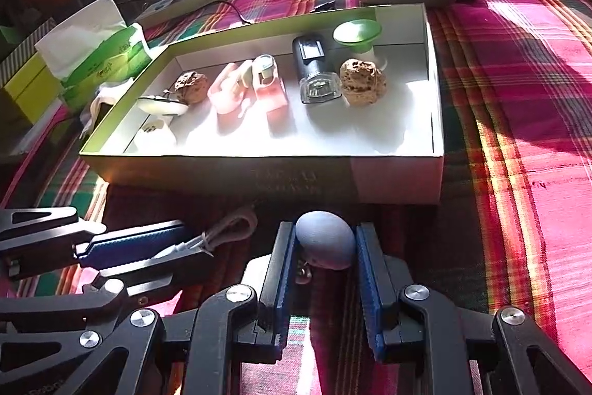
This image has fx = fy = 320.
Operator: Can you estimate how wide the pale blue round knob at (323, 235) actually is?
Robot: 20 mm
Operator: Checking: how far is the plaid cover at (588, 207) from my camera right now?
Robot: 115 mm
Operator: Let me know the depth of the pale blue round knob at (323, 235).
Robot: 109 mm
